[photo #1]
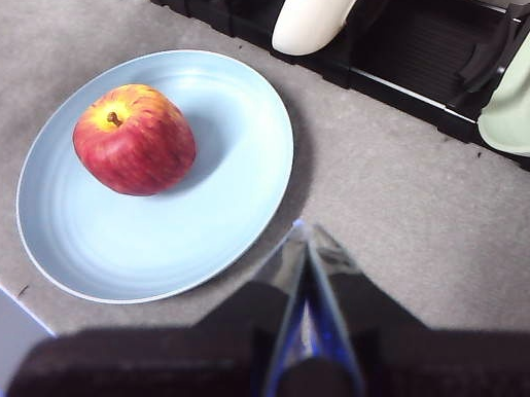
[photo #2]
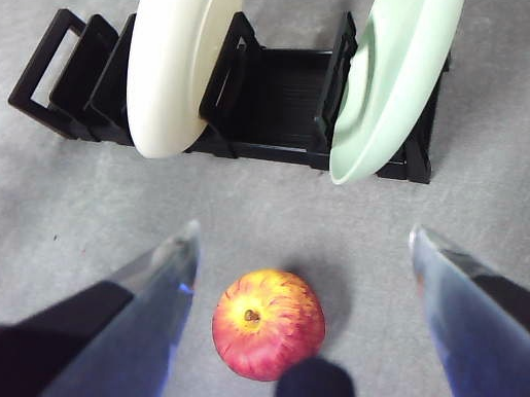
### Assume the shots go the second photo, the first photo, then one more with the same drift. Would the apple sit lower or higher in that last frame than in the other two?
Higher.

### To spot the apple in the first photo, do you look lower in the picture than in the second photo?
No.

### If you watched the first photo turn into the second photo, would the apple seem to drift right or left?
Right.

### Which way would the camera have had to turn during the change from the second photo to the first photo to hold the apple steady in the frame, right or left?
Left.

